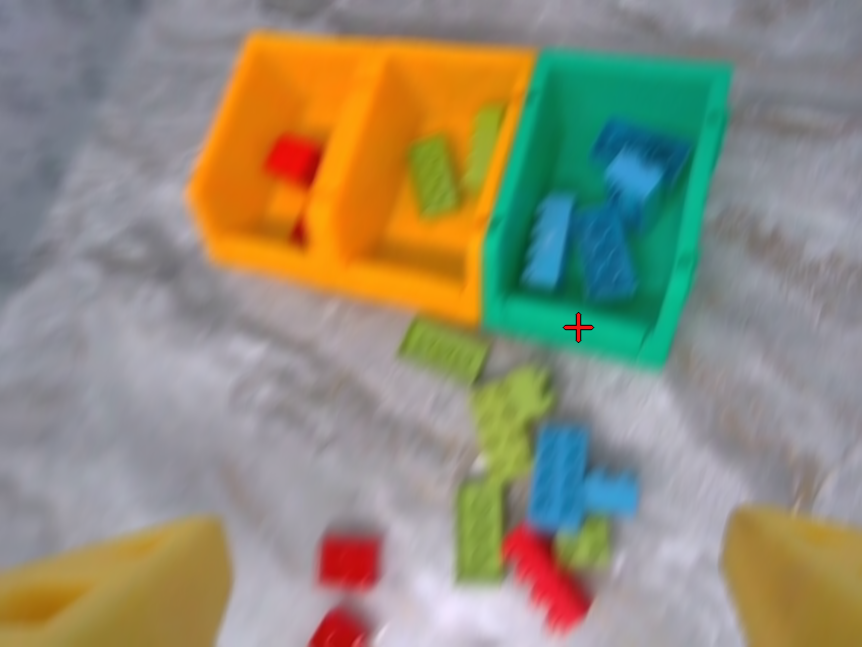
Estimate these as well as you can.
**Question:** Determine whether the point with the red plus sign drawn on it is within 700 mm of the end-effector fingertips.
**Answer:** Yep

